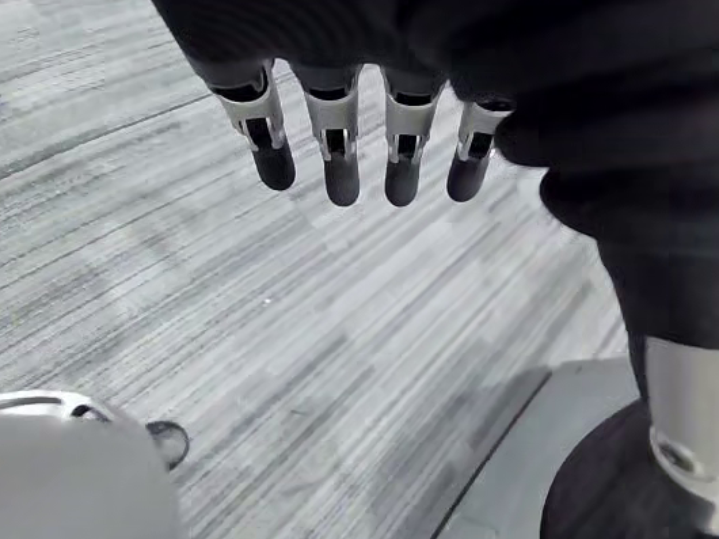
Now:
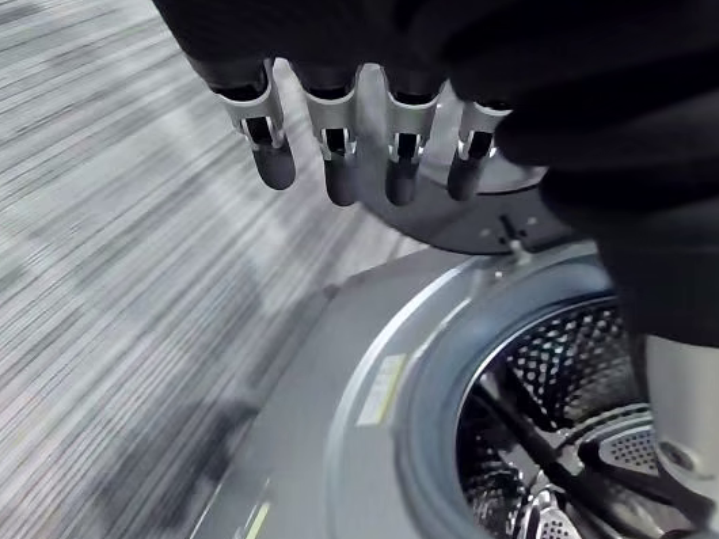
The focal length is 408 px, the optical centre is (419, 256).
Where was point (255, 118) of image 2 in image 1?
on the gripper
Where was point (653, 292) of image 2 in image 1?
on the gripper
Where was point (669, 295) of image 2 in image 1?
on the gripper
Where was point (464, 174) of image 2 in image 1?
on the gripper
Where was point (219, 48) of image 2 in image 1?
on the gripper
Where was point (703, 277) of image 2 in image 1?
on the gripper
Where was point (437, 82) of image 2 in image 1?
on the gripper
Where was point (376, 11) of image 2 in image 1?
on the gripper
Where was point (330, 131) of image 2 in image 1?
on the gripper
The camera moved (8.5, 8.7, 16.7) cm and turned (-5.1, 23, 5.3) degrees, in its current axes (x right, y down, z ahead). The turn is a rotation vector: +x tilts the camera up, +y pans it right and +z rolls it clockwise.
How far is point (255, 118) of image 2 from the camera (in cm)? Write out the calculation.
Same point in image 1: it moves with the camera, so can't triangulate
Depth ~ 13.5 cm
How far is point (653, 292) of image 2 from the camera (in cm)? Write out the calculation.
Same point in image 1: it moves with the camera, so can't triangulate
Depth ~ 6.8 cm
